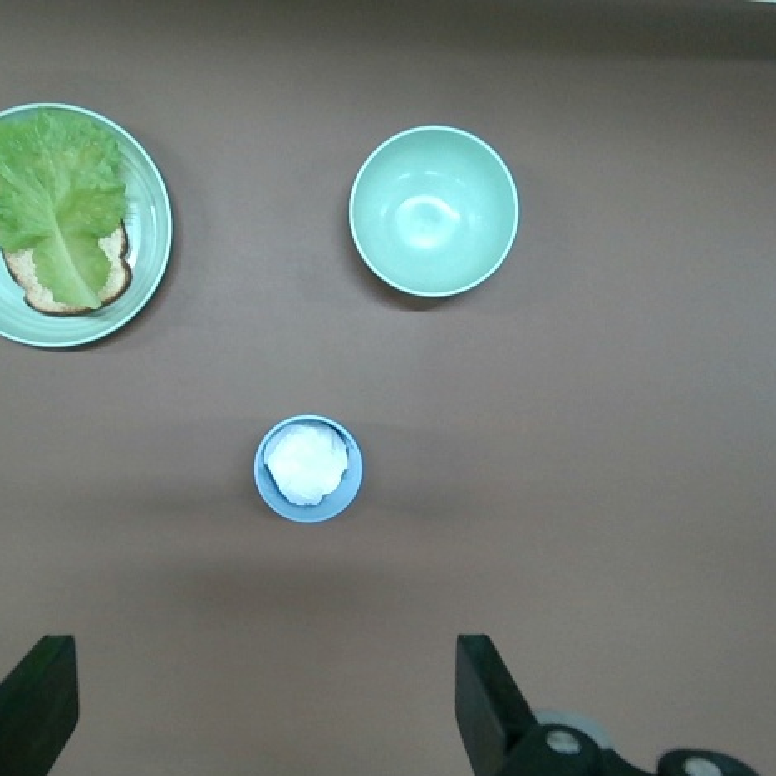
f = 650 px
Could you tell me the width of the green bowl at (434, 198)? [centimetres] Roughly 13 cm.
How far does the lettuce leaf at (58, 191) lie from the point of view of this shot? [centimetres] Roughly 52 cm.
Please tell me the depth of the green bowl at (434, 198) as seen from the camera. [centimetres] Roughly 55 cm.
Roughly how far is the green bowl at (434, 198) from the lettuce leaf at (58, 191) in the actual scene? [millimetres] Roughly 310 mm.
